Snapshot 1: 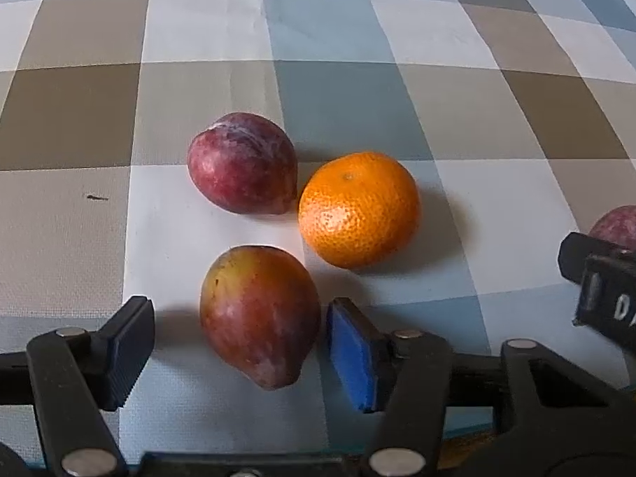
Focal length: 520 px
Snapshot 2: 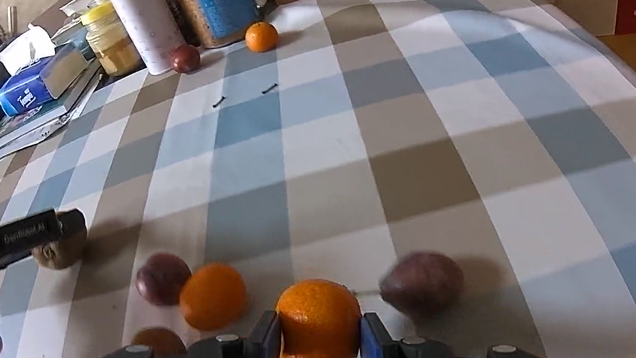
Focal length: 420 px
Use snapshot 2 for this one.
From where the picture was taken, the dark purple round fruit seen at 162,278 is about 241 millimeters away.
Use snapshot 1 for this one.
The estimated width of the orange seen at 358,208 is 42 millimeters.
